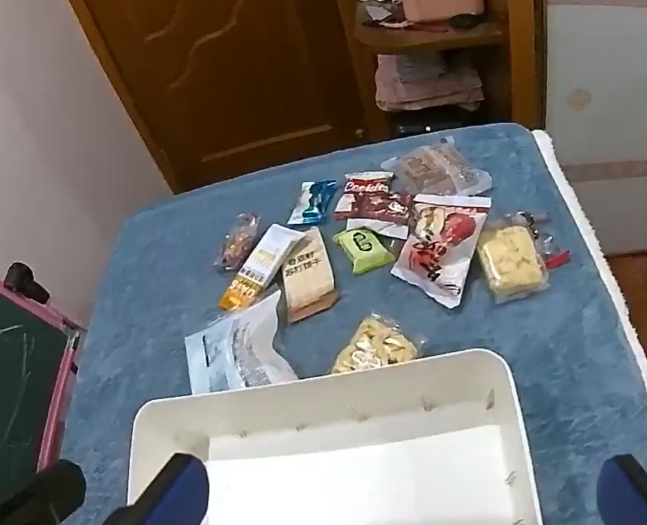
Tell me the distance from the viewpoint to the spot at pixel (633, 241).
115.4 cm or so.

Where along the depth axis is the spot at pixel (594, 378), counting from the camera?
Roughly 36.5 cm from the viewpoint.

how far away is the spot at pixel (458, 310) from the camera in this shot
Roughly 46.2 cm from the viewpoint.

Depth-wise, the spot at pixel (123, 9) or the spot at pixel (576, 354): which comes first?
The spot at pixel (576, 354).

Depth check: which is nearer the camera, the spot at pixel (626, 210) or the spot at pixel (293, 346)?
The spot at pixel (293, 346) sits closer.

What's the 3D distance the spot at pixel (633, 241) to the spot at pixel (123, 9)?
Close to 182.1 cm.

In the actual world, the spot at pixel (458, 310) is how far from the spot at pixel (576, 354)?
roughly 13.0 cm

